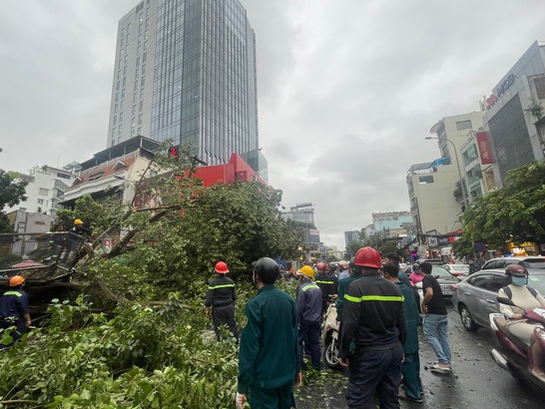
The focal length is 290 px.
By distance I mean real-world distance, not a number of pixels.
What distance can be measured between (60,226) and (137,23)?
238ft

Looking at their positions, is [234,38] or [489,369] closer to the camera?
[489,369]

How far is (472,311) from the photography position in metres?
7.09

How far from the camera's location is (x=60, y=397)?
1760 millimetres

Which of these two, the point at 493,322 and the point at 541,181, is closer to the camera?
the point at 493,322

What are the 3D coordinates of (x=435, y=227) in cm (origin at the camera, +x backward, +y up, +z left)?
(-4626, -366, -2474)

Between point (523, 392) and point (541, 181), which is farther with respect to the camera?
point (541, 181)

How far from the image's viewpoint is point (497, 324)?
4.35 m

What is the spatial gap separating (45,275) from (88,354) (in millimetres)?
5627

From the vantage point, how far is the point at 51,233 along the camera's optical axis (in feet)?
23.8

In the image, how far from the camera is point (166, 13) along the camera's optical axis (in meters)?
58.2

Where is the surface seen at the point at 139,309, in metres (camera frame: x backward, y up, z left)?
(-3.79, -1.42, 1.80)

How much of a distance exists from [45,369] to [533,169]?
18.4 m

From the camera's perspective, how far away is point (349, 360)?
2.87 meters

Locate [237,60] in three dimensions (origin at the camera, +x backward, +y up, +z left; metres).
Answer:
(-61.65, 30.01, 7.61)

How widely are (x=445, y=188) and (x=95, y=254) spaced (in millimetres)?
51103

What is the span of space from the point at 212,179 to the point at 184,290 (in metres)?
16.2

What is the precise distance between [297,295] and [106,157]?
43999mm

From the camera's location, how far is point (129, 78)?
60.7m

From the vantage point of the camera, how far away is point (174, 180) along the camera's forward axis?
11.1m

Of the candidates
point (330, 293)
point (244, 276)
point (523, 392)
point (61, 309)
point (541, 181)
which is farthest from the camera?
point (541, 181)

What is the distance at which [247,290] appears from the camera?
10.3m

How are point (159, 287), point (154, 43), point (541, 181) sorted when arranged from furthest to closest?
1. point (154, 43)
2. point (541, 181)
3. point (159, 287)
